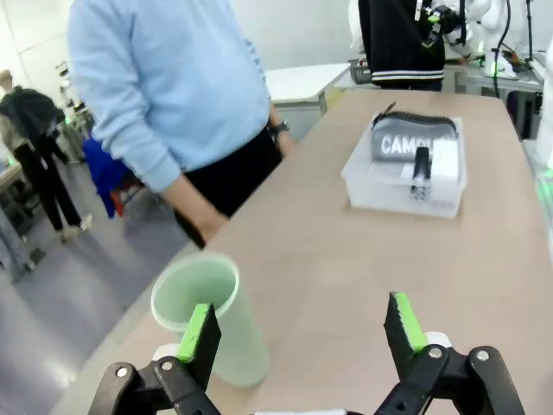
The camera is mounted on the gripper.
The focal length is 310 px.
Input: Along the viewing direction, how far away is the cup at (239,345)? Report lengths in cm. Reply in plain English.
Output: 29 cm from the camera.
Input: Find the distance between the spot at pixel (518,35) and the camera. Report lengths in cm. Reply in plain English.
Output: Roughly 163 cm from the viewpoint.
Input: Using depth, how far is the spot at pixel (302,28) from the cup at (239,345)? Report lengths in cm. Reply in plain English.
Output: About 362 cm apart.
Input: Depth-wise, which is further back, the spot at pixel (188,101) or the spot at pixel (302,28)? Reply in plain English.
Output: The spot at pixel (302,28), by depth.
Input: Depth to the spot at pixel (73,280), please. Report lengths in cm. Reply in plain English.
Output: Roughly 194 cm from the viewpoint.
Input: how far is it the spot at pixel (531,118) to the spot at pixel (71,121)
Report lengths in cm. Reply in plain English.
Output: They're about 532 cm apart.
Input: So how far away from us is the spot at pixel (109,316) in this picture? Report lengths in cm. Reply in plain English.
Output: Maybe 161 cm.
